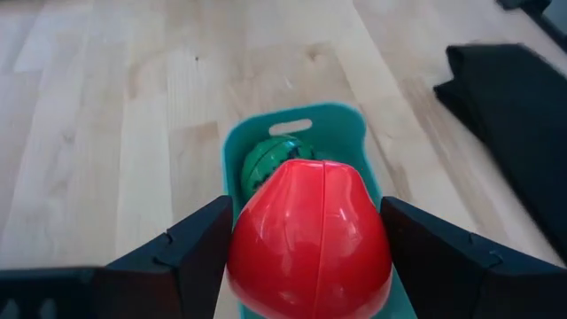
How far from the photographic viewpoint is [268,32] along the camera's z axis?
0.333 meters

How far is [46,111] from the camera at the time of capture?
29.3 cm

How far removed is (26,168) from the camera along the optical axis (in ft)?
0.858

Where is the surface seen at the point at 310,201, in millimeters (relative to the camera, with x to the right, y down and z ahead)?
(7, 12, 84)

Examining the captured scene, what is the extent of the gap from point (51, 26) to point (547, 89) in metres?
0.549

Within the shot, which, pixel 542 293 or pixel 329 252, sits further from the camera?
pixel 329 252

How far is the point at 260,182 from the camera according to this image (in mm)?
182

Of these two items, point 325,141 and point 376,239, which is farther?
point 325,141

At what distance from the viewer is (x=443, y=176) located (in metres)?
0.237

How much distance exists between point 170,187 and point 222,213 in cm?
17.6

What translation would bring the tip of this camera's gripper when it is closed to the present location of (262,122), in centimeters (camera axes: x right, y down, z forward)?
(-2.7, -4.7, 9.6)

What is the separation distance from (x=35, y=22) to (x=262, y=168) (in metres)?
0.393

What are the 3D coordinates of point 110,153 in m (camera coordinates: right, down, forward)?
(-0.164, -0.008, 0.265)

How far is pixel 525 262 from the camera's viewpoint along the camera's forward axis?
0.198ft

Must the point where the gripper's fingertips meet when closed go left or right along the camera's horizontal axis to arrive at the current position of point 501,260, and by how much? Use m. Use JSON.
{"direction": "right", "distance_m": 0.036}

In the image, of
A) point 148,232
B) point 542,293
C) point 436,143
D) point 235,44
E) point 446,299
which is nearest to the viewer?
point 542,293

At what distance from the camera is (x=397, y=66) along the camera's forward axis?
0.978ft

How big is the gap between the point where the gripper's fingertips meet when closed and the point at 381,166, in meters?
0.155

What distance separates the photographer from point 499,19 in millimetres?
325

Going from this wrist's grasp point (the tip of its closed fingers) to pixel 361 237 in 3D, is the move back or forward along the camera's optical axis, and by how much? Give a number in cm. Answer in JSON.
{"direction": "back", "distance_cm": 2.8}

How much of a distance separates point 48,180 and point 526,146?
410 millimetres

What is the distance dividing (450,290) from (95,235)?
253mm

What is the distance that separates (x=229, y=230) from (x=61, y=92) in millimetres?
320

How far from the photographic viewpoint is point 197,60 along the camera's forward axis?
0.318 m

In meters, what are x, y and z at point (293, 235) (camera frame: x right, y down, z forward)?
(0.002, 0.020, 0.080)

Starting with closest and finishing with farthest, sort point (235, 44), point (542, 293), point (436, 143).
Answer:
point (542, 293), point (436, 143), point (235, 44)
